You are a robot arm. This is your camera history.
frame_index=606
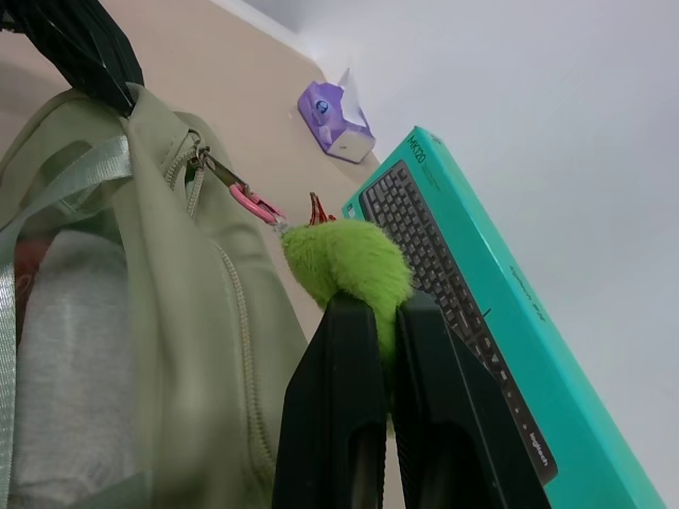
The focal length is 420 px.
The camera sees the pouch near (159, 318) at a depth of 109 mm.
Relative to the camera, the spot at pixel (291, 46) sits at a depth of 872 mm.
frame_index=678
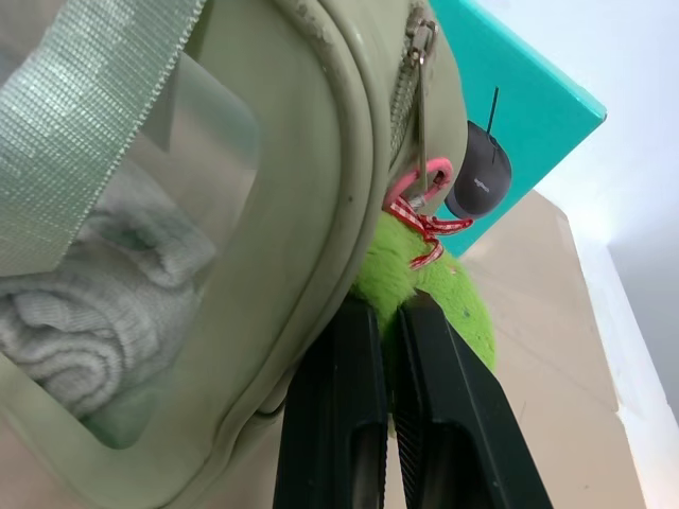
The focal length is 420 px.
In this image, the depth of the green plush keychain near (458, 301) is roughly 108 mm.
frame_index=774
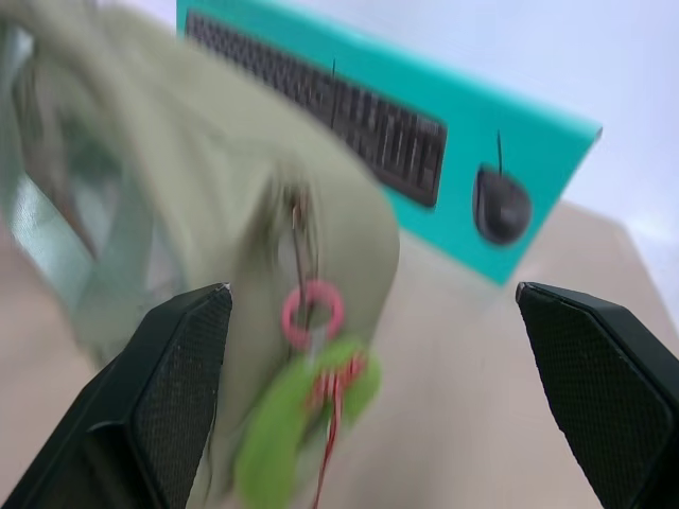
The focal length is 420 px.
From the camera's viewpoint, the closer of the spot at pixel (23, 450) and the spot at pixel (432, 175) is the spot at pixel (23, 450).
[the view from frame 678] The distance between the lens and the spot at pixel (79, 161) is 72 mm.
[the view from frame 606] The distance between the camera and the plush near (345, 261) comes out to 85 mm.
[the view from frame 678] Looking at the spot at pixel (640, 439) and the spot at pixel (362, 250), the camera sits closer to the spot at pixel (362, 250).
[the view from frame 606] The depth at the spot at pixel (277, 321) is 130 mm.
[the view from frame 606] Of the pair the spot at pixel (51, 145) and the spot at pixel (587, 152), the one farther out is the spot at pixel (587, 152).
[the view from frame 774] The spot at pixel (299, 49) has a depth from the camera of 446 mm.
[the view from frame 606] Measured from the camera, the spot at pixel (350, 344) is 70 mm away.
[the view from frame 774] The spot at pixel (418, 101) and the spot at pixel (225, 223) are 320 mm apart.
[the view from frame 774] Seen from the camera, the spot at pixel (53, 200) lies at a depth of 214 mm.
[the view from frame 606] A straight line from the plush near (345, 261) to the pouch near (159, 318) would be 56 mm long.
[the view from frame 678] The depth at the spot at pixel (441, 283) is 106 mm.
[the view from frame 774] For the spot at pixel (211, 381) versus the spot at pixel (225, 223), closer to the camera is the spot at pixel (211, 381).
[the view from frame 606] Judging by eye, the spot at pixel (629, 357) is 541 mm from the camera.
